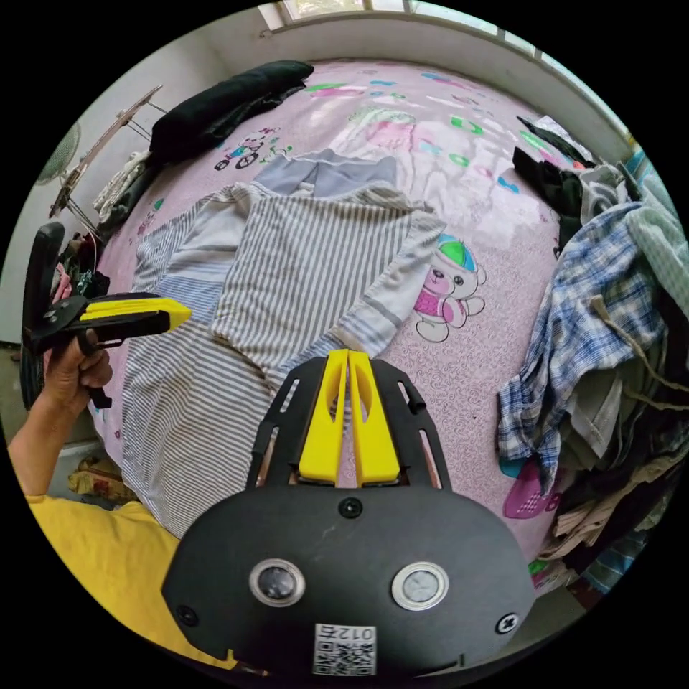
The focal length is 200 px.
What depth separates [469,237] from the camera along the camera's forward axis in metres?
0.215

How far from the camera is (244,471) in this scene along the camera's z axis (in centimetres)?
21.3

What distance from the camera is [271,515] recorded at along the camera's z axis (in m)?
0.041

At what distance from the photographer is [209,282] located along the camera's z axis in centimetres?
23.4

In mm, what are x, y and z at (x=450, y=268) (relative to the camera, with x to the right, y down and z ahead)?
(127, -100, 214)

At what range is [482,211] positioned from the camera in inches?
8.46

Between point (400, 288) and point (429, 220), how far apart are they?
100 millimetres

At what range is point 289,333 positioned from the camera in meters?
0.212

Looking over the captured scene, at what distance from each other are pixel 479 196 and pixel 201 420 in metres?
0.516

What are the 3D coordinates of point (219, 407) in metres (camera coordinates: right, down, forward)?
(-0.156, 0.069, 0.215)

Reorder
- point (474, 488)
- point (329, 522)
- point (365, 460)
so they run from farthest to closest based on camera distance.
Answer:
point (474, 488)
point (365, 460)
point (329, 522)

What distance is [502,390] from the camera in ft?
0.626

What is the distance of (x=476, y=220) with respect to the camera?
215mm

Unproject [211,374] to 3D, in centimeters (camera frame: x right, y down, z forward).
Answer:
(-16.6, 2.9, 21.6)

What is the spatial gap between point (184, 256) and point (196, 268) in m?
0.045

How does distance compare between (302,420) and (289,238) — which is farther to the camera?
(289,238)

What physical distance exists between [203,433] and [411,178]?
18.38 inches

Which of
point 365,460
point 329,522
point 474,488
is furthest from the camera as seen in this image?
point 474,488

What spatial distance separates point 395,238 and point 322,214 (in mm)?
94

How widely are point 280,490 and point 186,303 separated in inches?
11.97

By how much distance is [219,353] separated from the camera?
21.7 centimetres

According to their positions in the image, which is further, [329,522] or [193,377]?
[193,377]

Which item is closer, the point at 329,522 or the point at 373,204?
the point at 329,522
